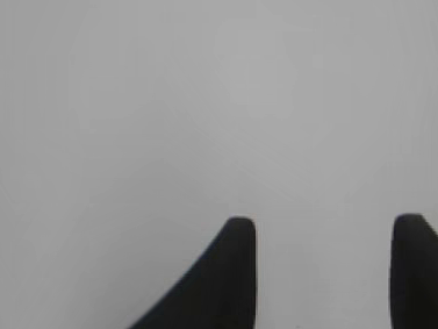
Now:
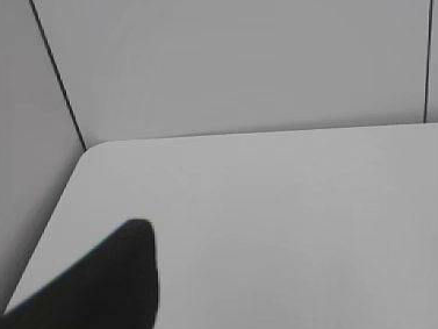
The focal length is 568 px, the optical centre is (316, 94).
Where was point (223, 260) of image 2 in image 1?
out of view
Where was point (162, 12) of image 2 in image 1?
out of view
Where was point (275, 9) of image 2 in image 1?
out of view
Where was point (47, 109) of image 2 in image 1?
out of view
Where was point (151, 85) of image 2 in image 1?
out of view
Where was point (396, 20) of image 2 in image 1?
out of view
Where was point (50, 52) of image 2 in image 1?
out of view
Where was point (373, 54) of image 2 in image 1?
out of view
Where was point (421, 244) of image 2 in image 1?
out of view
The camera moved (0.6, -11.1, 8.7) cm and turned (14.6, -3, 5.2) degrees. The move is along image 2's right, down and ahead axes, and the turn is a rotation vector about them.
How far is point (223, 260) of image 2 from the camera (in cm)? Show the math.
Match in image 1: out of view, so can't triangulate
Depth by eye ≈ 47.7 cm
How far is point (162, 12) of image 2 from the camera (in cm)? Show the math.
Match in image 1: out of view, so can't triangulate
Depth by eye ≈ 56.5 cm
